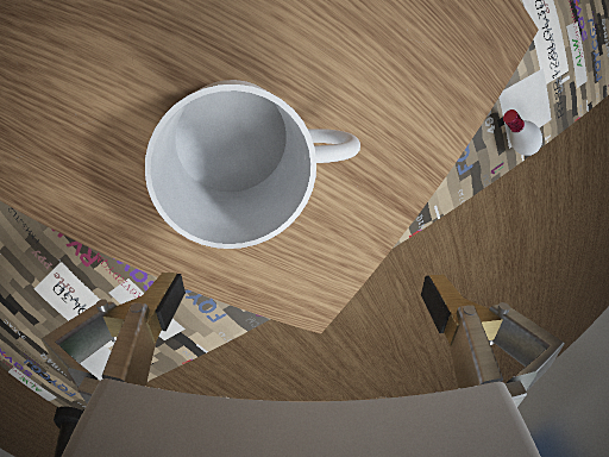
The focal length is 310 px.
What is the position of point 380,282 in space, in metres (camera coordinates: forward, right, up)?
(1.459, 0.361, -0.259)

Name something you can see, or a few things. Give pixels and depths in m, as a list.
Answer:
- bulb (522, 133): 0.243 m
- mug (236, 164): 0.228 m

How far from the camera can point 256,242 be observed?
0.571 feet

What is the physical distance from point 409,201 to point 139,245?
247 millimetres

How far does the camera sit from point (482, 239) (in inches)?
59.04

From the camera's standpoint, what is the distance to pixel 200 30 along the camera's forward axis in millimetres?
178

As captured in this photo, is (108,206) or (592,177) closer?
(108,206)

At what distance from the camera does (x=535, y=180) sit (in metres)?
1.402

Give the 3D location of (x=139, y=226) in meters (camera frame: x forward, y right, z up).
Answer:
(0.237, -0.137, 0.001)

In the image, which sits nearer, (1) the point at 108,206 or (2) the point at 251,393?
(1) the point at 108,206

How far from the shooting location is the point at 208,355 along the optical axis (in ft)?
4.781

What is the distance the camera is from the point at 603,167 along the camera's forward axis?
1533mm

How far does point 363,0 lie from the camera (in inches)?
7.44

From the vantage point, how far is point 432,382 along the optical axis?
85.49 inches

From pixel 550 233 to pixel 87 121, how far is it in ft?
7.683

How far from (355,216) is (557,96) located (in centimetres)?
29.0

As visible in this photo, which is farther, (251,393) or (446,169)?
(251,393)

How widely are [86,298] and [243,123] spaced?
0.230m
